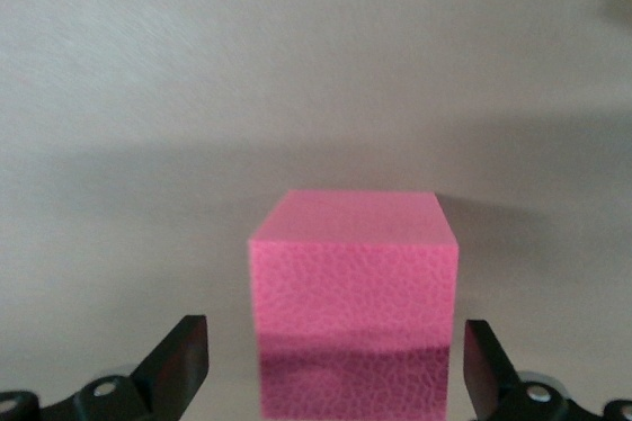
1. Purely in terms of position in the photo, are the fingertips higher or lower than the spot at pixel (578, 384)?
In the photo, the fingertips appear higher than the spot at pixel (578, 384).
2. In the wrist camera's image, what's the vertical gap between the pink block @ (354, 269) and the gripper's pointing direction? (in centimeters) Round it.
Shift 4 cm up to line up.
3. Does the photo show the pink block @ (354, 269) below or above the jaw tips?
In the photo, the pink block @ (354, 269) is above the jaw tips.
